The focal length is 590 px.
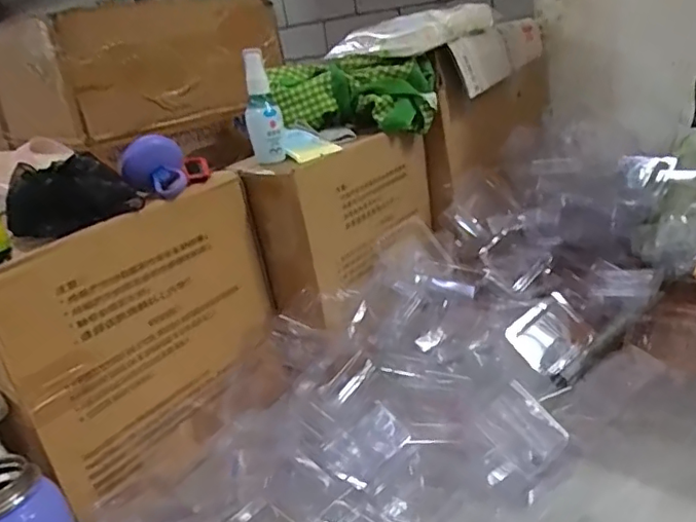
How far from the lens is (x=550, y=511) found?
1.608ft

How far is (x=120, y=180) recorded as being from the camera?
58.1 centimetres

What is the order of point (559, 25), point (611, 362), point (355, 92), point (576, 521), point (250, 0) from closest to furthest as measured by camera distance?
point (576, 521)
point (611, 362)
point (355, 92)
point (250, 0)
point (559, 25)

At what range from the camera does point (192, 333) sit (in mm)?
625

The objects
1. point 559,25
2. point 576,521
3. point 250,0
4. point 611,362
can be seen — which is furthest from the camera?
point 559,25

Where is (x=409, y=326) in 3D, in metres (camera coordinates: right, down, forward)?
(0.072, 0.075, 0.680)

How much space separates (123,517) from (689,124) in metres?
0.874

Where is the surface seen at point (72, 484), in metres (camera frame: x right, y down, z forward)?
(-0.236, 0.193, 0.533)

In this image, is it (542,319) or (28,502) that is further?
(542,319)

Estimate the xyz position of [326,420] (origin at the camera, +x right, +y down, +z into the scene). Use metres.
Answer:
(-0.021, 0.159, 0.596)

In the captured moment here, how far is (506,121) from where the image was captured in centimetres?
98.7

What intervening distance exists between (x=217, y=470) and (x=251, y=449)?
3.5 centimetres

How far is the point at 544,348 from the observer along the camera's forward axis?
0.666m

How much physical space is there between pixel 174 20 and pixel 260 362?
1.607 ft

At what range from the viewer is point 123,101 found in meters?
0.848

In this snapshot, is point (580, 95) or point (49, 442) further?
point (580, 95)

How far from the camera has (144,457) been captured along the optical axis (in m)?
0.582

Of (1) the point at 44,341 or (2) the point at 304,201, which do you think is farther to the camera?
(2) the point at 304,201

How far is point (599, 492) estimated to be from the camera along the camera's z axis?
500mm

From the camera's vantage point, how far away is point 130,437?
0.573 m

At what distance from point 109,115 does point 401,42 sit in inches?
15.81

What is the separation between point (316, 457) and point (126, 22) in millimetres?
602
